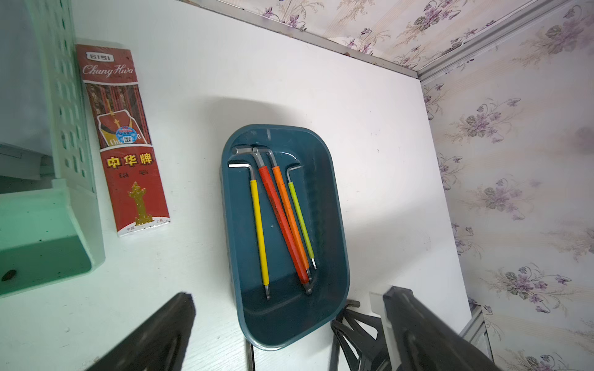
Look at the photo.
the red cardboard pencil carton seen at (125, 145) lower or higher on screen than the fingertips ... Higher
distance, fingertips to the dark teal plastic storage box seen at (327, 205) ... 24 centimeters
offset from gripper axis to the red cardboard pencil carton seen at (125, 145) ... Left by 18 centimeters, up by 2 centimeters
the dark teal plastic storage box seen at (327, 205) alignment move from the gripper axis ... Right by 5 centimeters, down by 9 centimeters
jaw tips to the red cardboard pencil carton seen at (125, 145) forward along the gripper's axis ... 16 centimeters
